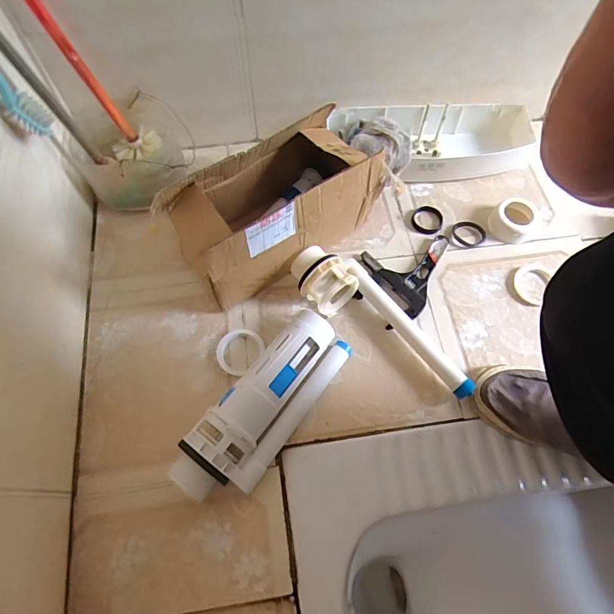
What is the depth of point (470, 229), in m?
0.724
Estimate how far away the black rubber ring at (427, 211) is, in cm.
74.0
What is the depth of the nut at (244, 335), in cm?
63.6
